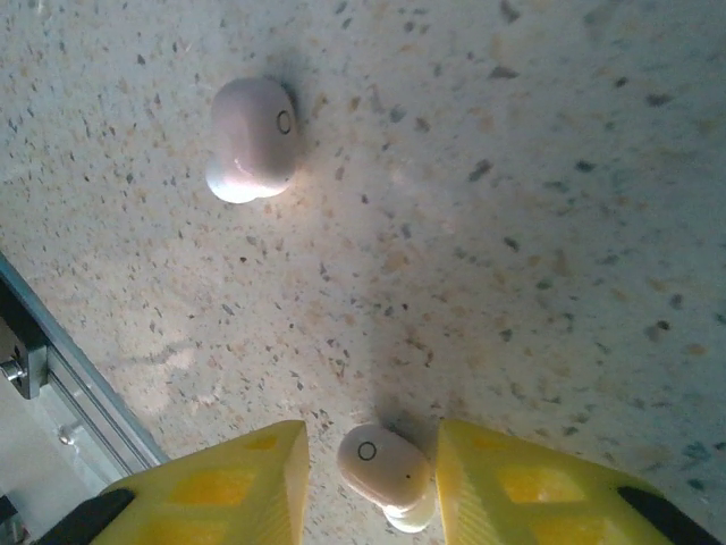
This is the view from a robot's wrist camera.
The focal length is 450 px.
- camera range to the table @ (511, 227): 0.071 meters
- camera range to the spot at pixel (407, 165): 0.077 meters
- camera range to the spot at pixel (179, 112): 0.104 meters
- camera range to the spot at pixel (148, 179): 0.122 meters
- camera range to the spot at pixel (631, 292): 0.064 meters
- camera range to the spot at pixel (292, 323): 0.111 meters
